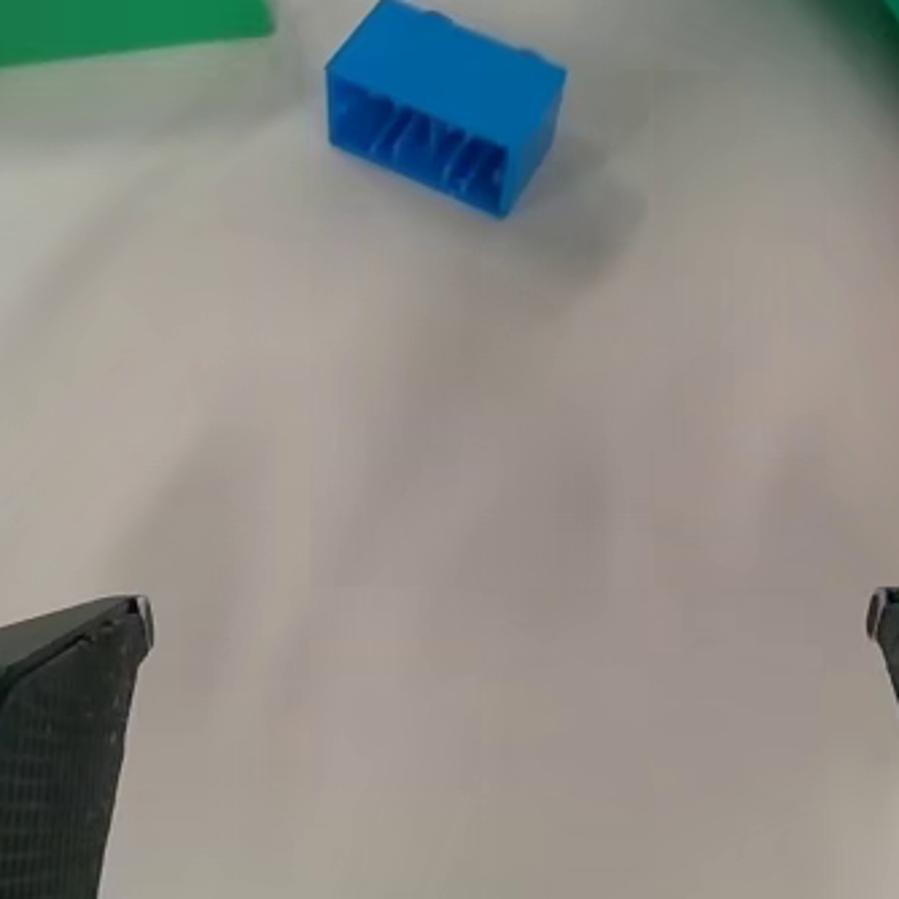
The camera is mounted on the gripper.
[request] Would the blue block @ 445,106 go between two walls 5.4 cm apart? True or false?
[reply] True
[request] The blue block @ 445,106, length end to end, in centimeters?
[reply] The longest side of the blue block @ 445,106 is approximately 3.8 cm.
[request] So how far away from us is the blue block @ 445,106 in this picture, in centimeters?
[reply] Relative to the camera, the blue block @ 445,106 sits at a depth of 16.5 cm.
